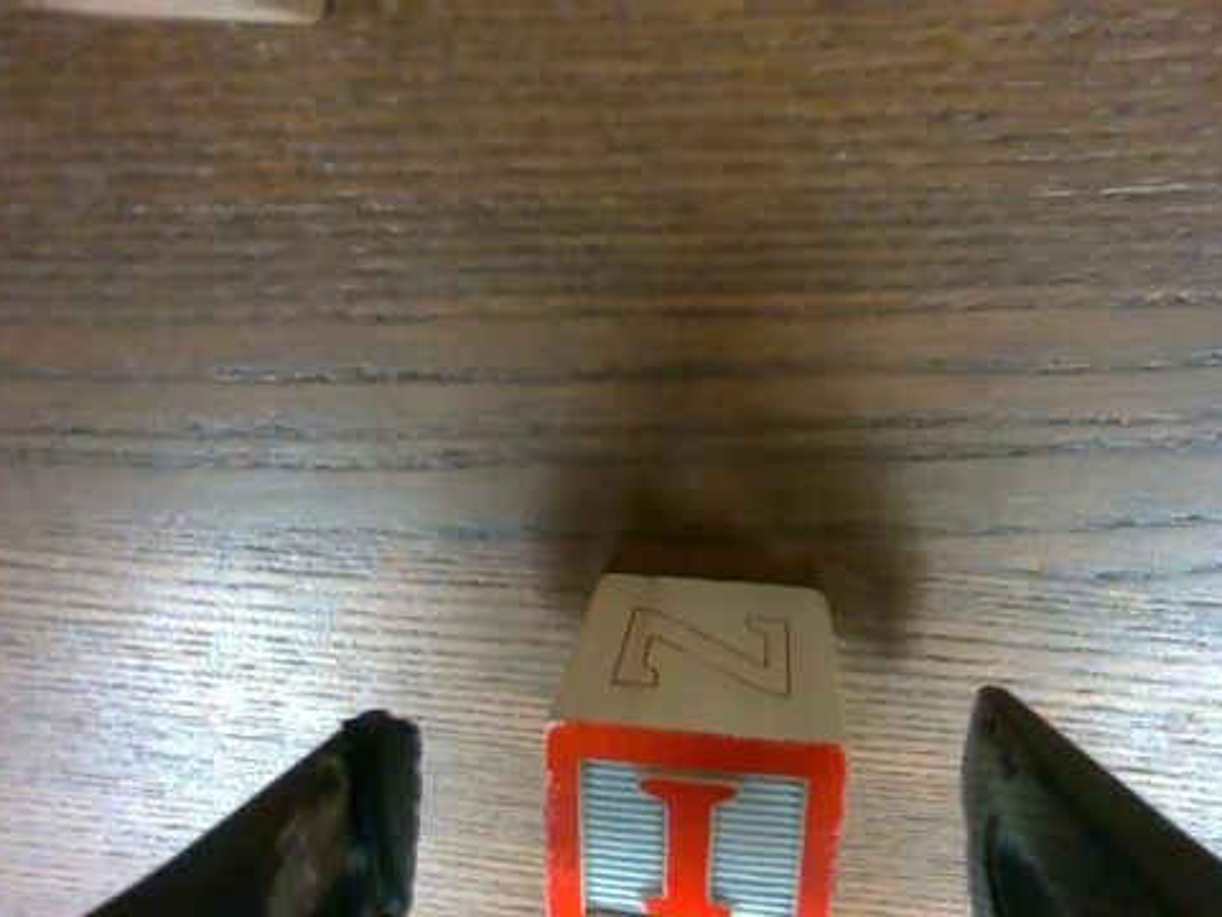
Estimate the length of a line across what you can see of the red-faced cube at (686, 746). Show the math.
Actual size ≈ 2.8 cm
Opposite edges: (548, 746), (841, 746)
Apparent size = 841 − 548 = 293 px
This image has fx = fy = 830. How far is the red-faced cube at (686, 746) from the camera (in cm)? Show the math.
Distance = focal length × actual size ÷ apparent size = 830 × 2.8 ÷ 293 = 7.9 cm
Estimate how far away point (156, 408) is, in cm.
10.9
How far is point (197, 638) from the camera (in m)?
0.12
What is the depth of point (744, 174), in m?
0.09
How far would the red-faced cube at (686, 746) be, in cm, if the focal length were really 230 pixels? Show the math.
Distance = focal length × actual size ÷ apparent size = 230 × 2.8 ÷ 293 = 2.2 cm
